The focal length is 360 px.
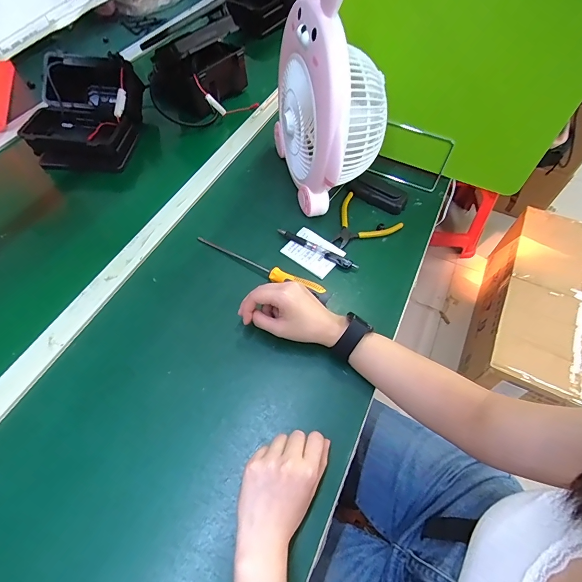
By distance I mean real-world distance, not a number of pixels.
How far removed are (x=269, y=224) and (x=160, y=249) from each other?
187 millimetres

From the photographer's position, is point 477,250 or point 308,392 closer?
point 308,392

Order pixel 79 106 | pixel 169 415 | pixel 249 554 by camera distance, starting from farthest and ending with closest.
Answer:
pixel 79 106
pixel 169 415
pixel 249 554

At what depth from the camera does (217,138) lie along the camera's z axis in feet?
2.687

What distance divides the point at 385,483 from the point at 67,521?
0.418 metres

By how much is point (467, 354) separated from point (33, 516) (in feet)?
3.807

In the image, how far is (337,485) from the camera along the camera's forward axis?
1.322ft

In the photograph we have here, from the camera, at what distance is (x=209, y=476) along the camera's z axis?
0.409 meters

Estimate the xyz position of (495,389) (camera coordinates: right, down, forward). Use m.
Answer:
(0.533, 0.257, 0.933)

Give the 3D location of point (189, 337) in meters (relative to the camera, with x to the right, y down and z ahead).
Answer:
(-0.143, 0.065, 0.505)

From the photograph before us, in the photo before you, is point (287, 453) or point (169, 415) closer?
point (287, 453)

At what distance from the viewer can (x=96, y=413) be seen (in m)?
0.444

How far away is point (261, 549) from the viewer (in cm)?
33.6

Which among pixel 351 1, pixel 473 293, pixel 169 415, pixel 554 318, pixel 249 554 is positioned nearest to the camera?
pixel 249 554

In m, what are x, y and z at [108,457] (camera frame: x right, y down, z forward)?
(-0.214, 0.195, 0.419)

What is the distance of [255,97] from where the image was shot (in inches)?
33.69

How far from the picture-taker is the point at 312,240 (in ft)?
1.918

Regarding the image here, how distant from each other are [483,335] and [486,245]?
438mm

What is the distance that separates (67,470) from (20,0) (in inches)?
19.26

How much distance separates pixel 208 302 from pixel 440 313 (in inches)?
38.38

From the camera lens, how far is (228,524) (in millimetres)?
385

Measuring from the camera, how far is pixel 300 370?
47.8 cm
